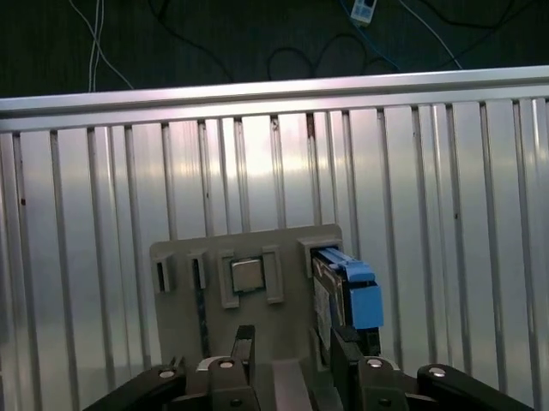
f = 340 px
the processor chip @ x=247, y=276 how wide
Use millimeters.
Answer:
31 mm wide.
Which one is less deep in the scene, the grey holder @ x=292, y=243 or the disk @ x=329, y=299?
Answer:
I'd say the disk.
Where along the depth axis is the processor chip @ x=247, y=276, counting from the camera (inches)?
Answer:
Close to 14.0 in.
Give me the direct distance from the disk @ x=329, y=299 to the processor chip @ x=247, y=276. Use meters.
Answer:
It's about 0.120 m.
